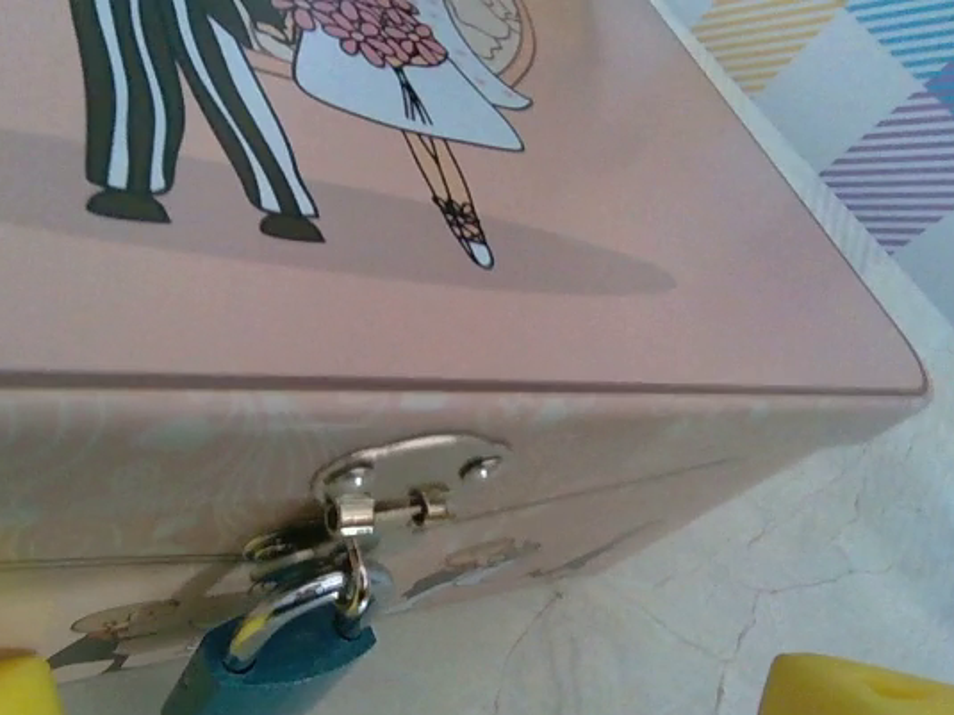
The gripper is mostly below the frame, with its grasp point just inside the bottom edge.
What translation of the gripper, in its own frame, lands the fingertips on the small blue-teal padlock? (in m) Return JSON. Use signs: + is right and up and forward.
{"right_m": -0.019, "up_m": 0.000, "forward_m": 0.003}
